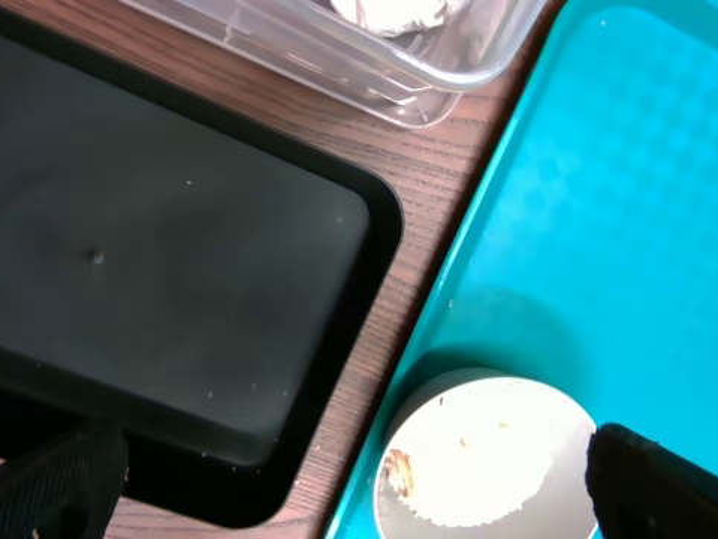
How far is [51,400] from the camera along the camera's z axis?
0.256 m

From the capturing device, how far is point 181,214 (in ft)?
0.812

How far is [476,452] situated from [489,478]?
18 millimetres

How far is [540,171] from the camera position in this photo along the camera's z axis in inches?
10.32

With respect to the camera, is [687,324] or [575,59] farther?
[687,324]

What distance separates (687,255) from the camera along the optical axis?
27.9 cm

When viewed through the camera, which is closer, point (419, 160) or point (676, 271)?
point (419, 160)

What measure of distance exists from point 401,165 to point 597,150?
108 millimetres

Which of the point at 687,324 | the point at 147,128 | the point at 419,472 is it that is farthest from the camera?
the point at 687,324

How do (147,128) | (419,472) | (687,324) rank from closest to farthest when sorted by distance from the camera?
(147,128)
(419,472)
(687,324)

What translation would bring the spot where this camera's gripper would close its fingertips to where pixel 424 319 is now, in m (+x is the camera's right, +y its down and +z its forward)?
(0.036, -0.007, 0.165)

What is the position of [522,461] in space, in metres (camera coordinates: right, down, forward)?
(0.092, 0.108, 0.271)

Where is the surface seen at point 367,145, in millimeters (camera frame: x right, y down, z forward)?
(4, -65, 255)

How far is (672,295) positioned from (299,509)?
25.2 centimetres

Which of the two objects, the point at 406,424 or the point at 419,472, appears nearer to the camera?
the point at 406,424

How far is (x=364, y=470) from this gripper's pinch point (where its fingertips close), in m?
0.197

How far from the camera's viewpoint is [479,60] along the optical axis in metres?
0.166

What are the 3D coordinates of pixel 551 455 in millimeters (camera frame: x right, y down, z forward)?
(109, 105, 273)

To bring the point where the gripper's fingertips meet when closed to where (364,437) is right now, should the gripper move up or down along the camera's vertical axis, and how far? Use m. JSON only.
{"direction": "down", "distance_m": 0.063}

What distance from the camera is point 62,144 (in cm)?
23.7

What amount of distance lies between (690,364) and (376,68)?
0.253 m

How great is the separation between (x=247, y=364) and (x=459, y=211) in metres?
0.142

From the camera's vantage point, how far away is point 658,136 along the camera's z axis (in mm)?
266

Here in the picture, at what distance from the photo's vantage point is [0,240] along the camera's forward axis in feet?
0.790

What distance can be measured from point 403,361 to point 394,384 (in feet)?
0.046

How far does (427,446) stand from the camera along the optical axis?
264 mm

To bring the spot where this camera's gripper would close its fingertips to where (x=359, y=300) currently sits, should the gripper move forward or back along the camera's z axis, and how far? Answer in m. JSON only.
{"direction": "forward", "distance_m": 0.165}
